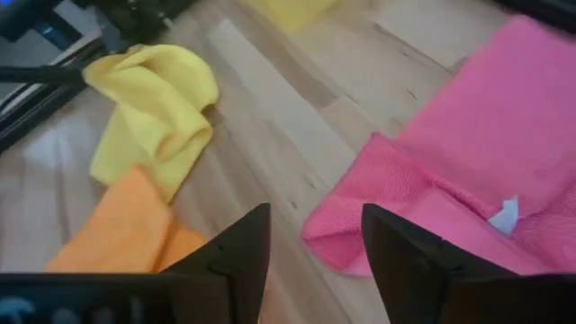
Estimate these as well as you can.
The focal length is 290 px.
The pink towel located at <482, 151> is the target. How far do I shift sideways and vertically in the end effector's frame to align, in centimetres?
right: 16.1 cm, down: 2.4 cm
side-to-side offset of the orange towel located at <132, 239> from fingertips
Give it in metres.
left: 0.192 m
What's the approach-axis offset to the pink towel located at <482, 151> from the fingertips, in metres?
~0.148 m
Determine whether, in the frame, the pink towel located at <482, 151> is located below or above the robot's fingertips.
above
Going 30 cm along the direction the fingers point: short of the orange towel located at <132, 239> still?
no
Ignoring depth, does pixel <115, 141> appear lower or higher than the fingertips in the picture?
higher
